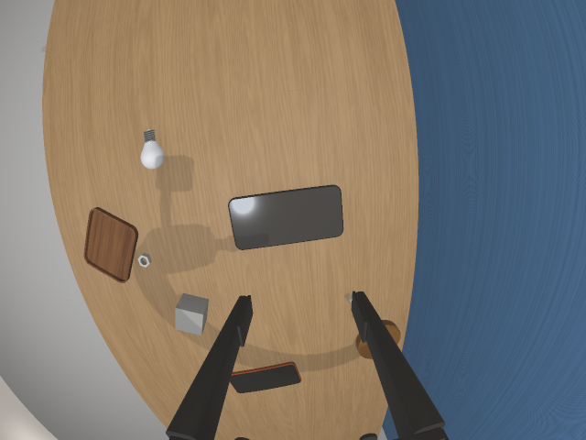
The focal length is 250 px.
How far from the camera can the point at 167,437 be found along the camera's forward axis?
1581 millimetres

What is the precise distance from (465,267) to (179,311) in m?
0.520

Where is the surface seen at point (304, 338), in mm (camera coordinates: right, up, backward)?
(21, -215, -424)

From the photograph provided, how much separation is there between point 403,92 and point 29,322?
2.706 metres

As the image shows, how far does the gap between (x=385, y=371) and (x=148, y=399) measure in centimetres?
66.3

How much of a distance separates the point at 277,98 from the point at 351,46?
0.455ft

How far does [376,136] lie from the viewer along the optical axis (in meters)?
0.341

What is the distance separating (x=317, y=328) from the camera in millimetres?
420

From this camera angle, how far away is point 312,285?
1.294ft

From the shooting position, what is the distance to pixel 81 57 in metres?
0.252

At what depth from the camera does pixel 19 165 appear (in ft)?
2.836

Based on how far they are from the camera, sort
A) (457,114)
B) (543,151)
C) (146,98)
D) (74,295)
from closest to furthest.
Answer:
(543,151), (146,98), (457,114), (74,295)

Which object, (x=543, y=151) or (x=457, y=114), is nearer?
(x=543, y=151)

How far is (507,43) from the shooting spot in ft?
0.671

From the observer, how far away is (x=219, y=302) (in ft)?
1.271

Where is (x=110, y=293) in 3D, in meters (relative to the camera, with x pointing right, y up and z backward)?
(-0.337, -0.136, -0.367)

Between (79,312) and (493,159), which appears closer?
(493,159)
